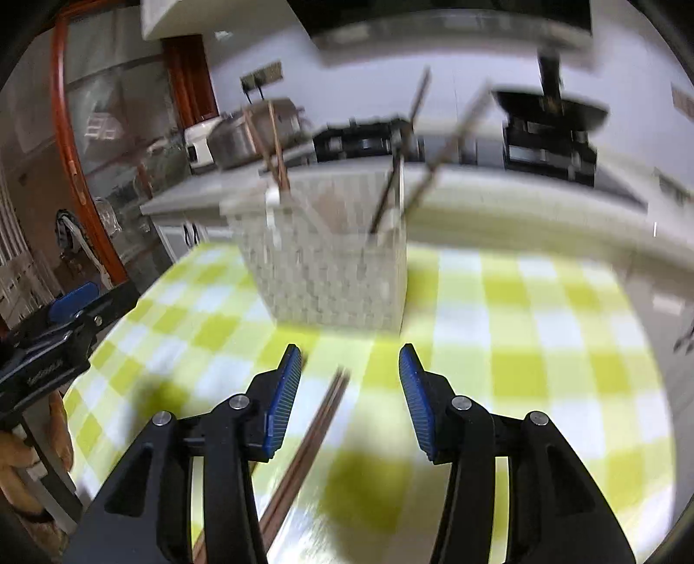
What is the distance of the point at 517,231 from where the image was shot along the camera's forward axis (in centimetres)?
31.8

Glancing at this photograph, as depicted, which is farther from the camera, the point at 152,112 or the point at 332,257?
the point at 152,112

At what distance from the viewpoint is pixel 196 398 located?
0.750 feet

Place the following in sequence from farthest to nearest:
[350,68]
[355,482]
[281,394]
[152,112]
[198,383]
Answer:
1. [152,112]
2. [350,68]
3. [198,383]
4. [355,482]
5. [281,394]

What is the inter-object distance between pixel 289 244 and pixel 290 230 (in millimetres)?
15

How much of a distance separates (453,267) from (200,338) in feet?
1.113

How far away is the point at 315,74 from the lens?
792 millimetres

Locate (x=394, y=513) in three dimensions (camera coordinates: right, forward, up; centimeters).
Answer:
(3.0, 13.1, -15.3)

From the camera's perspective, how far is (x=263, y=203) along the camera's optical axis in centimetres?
19.0

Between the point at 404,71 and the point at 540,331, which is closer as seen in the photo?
the point at 540,331

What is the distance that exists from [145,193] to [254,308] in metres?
1.232

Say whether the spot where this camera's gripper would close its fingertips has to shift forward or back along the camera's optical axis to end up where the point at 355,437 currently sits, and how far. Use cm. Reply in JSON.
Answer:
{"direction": "forward", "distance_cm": 5.5}

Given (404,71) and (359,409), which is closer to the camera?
(359,409)

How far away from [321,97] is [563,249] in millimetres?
980

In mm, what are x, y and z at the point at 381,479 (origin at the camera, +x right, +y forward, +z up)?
(23, 154, -137)

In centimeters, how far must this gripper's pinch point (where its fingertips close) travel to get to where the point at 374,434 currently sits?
9.6

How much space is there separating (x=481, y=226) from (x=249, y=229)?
1.002 ft

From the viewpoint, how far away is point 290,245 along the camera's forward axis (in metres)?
0.212

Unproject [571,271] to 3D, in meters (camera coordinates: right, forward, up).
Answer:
(0.310, 0.278, 0.022)

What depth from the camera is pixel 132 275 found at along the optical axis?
3.357 feet

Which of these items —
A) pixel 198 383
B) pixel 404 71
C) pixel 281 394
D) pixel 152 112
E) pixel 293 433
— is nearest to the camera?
pixel 281 394

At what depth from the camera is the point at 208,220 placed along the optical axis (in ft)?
2.269

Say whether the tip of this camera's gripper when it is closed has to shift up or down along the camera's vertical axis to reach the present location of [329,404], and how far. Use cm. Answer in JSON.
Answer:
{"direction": "down", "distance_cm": 6.2}

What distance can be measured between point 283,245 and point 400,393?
157 millimetres

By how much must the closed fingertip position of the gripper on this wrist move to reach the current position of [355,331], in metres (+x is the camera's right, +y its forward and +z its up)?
(0.005, 0.135, -0.008)

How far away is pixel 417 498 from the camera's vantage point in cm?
13.7

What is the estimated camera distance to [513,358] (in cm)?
20.9
